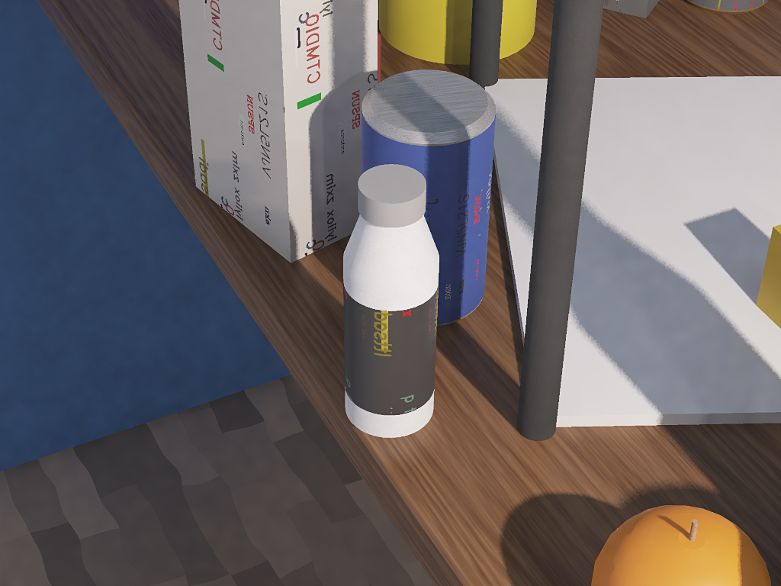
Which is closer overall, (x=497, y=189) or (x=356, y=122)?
(x=356, y=122)

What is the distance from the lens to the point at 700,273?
2.633 feet

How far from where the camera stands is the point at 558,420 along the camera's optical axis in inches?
28.24

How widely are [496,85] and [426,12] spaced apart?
0.068 m

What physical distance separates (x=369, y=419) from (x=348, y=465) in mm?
1133

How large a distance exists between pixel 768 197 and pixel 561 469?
254mm

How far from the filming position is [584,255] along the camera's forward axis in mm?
814

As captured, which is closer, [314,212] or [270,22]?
[270,22]

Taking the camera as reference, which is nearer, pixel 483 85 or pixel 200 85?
pixel 200 85

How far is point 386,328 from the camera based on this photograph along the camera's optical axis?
0.669m

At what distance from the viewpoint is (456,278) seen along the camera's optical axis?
0.755m

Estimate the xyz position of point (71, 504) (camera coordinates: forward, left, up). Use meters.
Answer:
(1.775, 0.385, -0.255)

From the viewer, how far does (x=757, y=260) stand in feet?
2.664

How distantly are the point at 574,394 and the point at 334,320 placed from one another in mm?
136

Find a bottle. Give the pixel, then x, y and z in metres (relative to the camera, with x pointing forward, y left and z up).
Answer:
(390, 305), at (0.661, 0.000, -0.006)

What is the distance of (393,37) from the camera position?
99.8 cm

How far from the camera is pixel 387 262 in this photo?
650mm

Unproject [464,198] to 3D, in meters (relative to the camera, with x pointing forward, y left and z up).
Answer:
(0.725, -0.037, 0.046)
